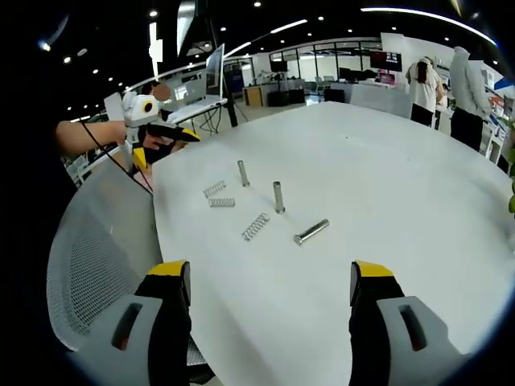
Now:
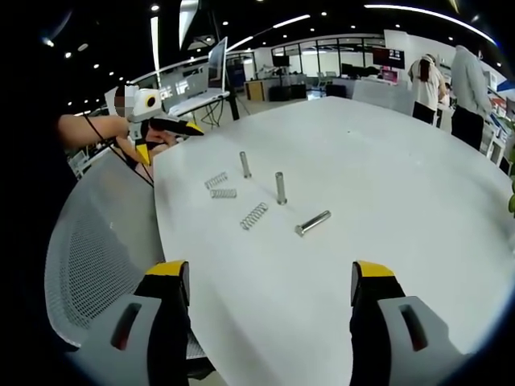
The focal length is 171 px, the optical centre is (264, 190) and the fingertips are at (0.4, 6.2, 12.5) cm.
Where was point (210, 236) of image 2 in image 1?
[210, 245]
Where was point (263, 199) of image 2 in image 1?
[263, 208]
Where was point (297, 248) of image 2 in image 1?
[295, 258]
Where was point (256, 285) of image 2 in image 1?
[256, 293]
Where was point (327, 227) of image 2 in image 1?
[326, 235]
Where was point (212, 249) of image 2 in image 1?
[212, 258]
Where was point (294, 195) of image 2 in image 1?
[292, 204]
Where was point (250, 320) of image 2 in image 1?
[252, 325]
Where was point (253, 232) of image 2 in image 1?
[253, 242]
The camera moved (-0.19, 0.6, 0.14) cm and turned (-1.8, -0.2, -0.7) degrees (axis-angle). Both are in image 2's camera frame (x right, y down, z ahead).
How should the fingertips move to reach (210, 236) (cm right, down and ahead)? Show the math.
Match in image 1: (210, 245)
Lens distortion: small
Without the rotation = (210, 245) rotated by (1.8, 0.2, 0.7) degrees = (211, 238)
Shift in y = 238 − 236 = 2 px, too small to triangulate
Estimated depth ≈ 25.3 cm
Right of the camera ≈ -8.5 cm
Down from the camera ≈ 7.2 cm
Offset = (right, down, depth) − fingertips = (-8.5, 7.2, 25.3) − (0.4, 6.2, 12.5) = (-8.9, 1.0, 12.8) cm
Between the fingers? no
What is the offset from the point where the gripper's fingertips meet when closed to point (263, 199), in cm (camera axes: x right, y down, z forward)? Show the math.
Match in image 1: (263, 208)
Lens distortion: small
Without the rotation = (263, 208) rotated by (1.8, 0.2, 0.7) degrees = (263, 203)
Shift in y = 203 − 199 = 4 px, too small to triangulate
Estimated depth ≈ 30.3 cm
Right of the camera = (x − centre x) × depth ÷ focal length = (263 − 264) × 30.3 ÷ 171 = -0.2 cm
Down from the camera = (y − centre y) × depth ÷ focal length = (199 − 190) × 30.3 ÷ 171 = 1.6 cm
Offset = (right, down, depth) − fingertips = (-0.2, 1.6, 30.3) − (0.4, 6.2, 12.5) = (-0.6, -4.6, 17.8) cm
Between the fingers? no
